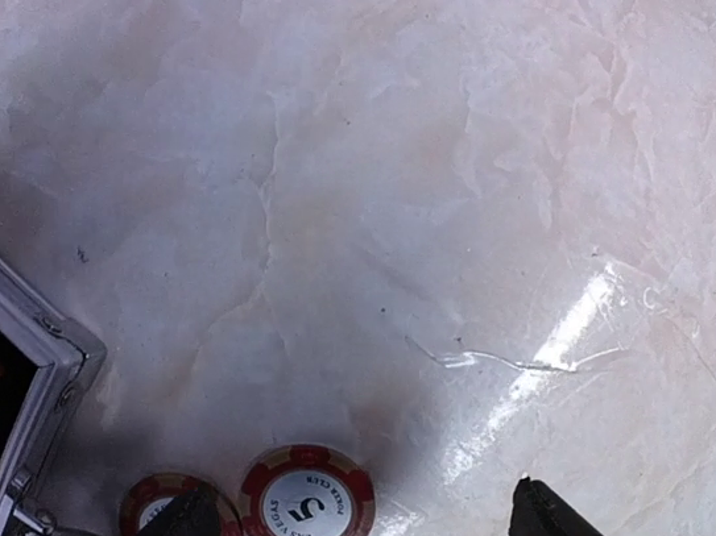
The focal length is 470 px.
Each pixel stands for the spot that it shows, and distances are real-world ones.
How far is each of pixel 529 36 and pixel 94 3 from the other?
154 millimetres

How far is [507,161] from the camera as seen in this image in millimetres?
137

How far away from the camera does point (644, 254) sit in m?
0.139

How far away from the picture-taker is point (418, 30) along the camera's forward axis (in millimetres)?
138

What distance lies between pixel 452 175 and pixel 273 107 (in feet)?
0.187

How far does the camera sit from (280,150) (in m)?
0.131

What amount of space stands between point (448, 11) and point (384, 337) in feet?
0.359

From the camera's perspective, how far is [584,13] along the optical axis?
145 millimetres

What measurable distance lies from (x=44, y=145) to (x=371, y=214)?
0.357 feet

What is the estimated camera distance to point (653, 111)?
0.144 m

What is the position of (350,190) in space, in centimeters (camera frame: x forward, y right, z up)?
(13.2, -0.2, 2.2)

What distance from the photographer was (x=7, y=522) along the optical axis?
87 millimetres

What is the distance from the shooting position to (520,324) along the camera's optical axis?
13.3 centimetres

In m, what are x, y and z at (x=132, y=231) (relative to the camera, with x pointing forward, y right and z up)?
(0.125, -0.066, 0.011)

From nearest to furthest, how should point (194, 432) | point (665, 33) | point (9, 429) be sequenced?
point (9, 429)
point (194, 432)
point (665, 33)

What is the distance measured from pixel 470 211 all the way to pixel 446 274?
0.020 m

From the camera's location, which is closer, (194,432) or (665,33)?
(194,432)

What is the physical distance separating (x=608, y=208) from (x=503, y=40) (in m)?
0.067

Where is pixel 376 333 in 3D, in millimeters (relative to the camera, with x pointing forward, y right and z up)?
(129, 5, -18)

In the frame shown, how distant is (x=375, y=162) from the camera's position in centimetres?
13.3

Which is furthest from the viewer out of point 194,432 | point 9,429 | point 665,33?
point 665,33

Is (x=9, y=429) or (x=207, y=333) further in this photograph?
(x=207, y=333)
